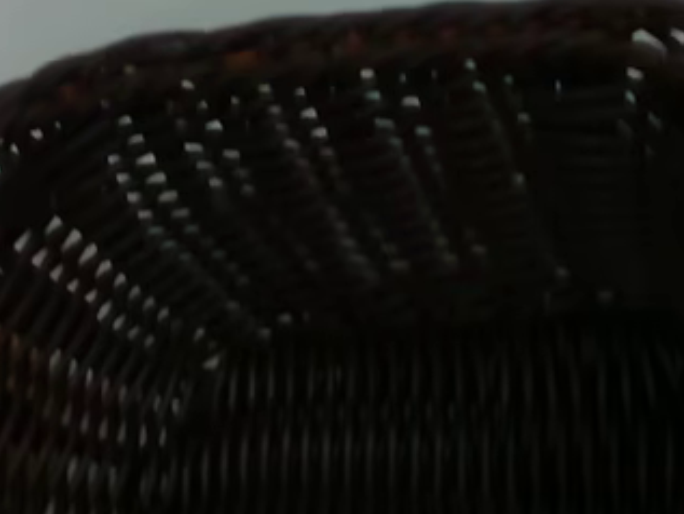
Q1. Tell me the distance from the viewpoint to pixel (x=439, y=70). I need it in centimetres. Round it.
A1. Pixel (x=439, y=70) sits about 26 cm away.

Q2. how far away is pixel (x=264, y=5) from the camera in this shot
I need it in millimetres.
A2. I'd estimate 417 mm.

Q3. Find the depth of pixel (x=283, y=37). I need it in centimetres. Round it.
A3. Somewhere near 27 cm.

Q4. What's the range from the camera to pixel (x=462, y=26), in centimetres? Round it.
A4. Somewhere near 25 cm.

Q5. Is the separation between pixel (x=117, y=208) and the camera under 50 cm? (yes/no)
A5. yes

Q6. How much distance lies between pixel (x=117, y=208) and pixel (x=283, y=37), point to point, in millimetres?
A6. Roughly 70 mm.

